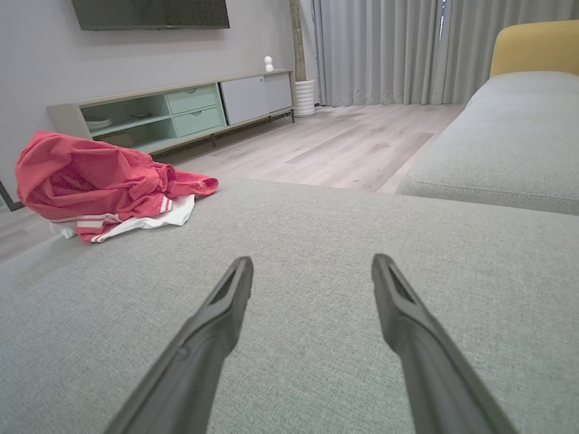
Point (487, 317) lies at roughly 8 inches from the camera.
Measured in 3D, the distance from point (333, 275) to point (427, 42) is 144 inches.
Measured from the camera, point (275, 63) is 130 inches away.
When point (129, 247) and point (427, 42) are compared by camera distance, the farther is point (427, 42).
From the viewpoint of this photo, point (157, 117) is 80 inches away.
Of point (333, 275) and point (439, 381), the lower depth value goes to point (439, 381).
